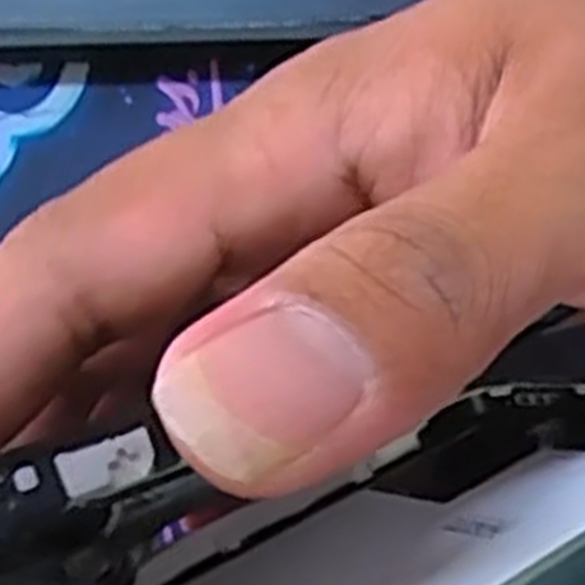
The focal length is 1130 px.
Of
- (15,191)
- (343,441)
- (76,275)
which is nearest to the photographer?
(343,441)

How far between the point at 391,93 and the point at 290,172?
1.7 cm

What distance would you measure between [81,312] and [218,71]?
0.147 m

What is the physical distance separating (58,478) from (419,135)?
0.068 meters

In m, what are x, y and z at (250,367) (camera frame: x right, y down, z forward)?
(-0.004, 0.008, 0.115)

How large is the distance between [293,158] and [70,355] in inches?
1.55

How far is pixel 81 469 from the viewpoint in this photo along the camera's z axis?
112mm

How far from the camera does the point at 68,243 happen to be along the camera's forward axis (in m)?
0.147

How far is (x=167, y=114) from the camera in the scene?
28.1cm

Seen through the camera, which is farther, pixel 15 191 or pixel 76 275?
pixel 15 191

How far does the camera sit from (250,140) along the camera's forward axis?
0.499 ft

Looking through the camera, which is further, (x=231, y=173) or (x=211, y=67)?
(x=211, y=67)

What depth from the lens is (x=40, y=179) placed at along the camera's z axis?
0.276 metres

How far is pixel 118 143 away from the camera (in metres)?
0.279

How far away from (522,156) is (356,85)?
0.030m

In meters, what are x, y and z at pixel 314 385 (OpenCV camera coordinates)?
(0.002, 0.010, 0.117)

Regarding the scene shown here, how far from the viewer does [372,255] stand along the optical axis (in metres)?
0.125

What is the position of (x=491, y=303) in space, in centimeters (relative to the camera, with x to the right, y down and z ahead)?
(2.2, 0.1, 12.7)

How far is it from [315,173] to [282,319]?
0.036 metres

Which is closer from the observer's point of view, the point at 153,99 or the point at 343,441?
the point at 343,441

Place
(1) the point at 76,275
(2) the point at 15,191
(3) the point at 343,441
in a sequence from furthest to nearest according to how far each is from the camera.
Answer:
(2) the point at 15,191, (1) the point at 76,275, (3) the point at 343,441

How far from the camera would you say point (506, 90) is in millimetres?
145

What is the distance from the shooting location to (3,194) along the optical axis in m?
0.274
